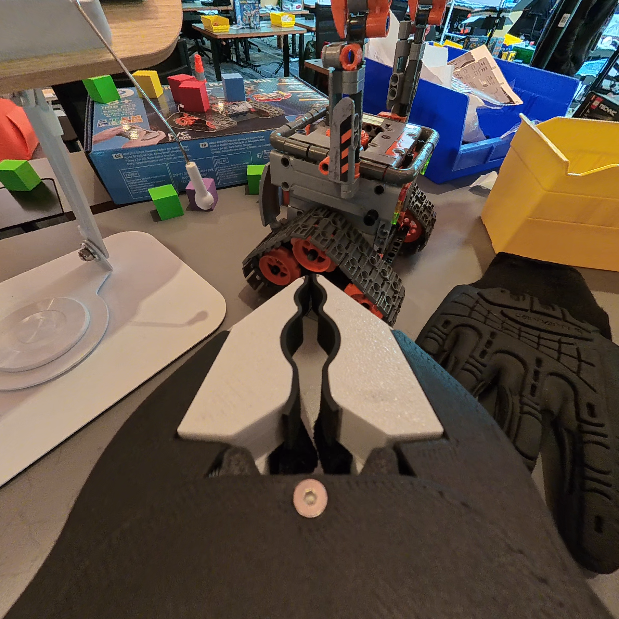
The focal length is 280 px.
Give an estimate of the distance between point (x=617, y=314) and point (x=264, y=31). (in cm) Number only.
440
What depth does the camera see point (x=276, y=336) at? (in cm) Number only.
9
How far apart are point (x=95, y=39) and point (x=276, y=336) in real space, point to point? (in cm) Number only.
15
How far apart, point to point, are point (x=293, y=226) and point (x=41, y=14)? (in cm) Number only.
13
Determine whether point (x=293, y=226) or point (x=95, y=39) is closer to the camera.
point (x=95, y=39)
